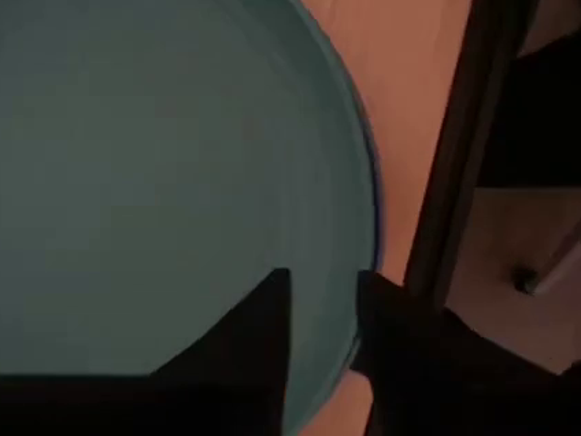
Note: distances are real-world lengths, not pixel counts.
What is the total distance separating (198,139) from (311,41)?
0.07 meters

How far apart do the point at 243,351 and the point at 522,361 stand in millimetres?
40

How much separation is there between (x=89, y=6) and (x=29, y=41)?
3.3 cm

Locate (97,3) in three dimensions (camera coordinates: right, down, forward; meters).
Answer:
(-0.085, -0.095, 0.194)

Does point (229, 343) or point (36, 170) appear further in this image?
point (36, 170)

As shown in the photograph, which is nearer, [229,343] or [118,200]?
[229,343]

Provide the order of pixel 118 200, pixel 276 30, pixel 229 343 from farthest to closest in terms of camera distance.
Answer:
pixel 118 200, pixel 276 30, pixel 229 343

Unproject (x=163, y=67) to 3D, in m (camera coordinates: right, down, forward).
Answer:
(-0.056, -0.067, 0.196)

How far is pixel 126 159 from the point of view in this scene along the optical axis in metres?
0.20

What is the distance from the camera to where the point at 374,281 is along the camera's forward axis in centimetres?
9.5

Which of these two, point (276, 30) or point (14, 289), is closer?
point (276, 30)

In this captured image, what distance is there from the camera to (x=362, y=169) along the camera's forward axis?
183mm

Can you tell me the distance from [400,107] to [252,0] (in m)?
0.08

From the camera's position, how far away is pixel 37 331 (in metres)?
0.21

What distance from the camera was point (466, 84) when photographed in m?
0.19

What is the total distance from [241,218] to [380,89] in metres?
0.09

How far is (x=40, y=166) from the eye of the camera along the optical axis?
0.677ft

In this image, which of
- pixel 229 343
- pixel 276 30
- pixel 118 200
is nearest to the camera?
pixel 229 343

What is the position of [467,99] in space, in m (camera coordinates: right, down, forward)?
(0.078, -0.052, 0.195)

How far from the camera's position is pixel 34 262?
0.21 metres

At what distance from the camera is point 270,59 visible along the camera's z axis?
0.615 feet

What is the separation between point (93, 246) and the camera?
0.686 feet

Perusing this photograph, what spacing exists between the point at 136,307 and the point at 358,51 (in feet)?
0.51
